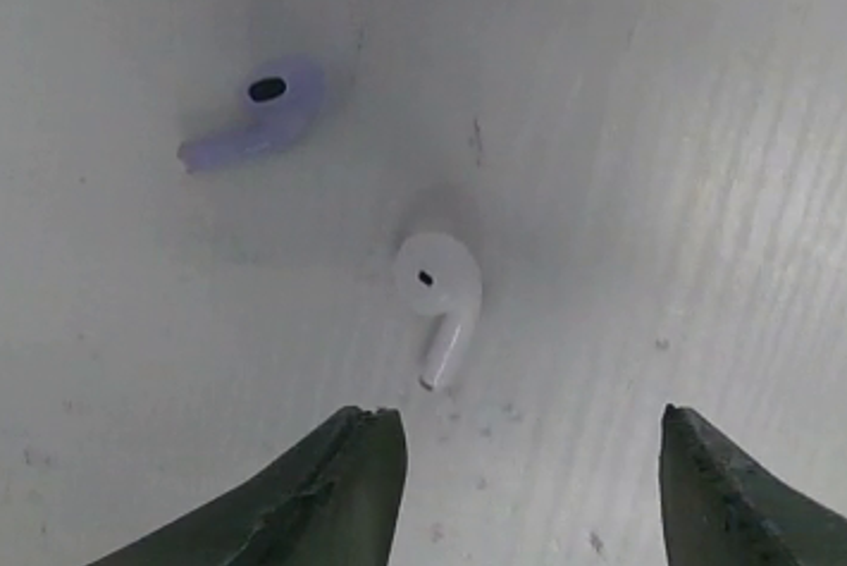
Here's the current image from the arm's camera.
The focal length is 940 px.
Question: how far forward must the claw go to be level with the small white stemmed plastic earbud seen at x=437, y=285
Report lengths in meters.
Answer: 0.041 m.

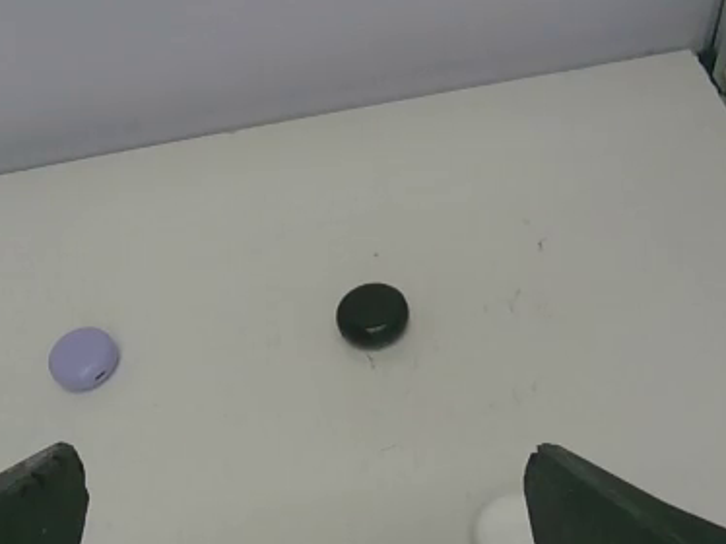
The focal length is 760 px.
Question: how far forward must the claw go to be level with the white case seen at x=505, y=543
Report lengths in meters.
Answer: 0.102 m.

